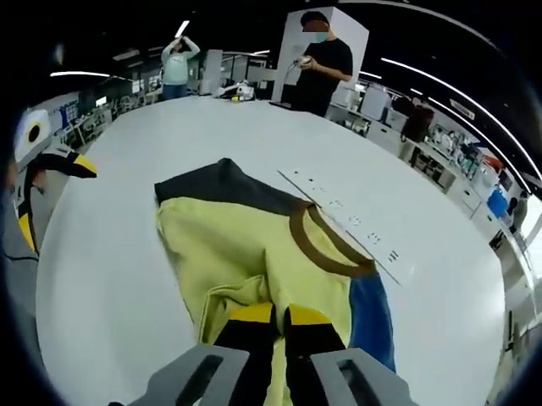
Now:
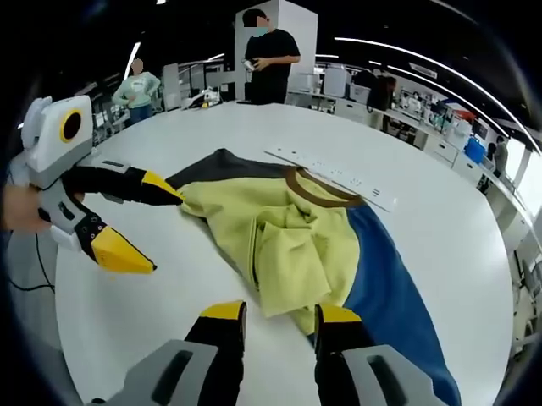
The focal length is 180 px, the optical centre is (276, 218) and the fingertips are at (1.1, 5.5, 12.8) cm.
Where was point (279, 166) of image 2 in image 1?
[288, 196]
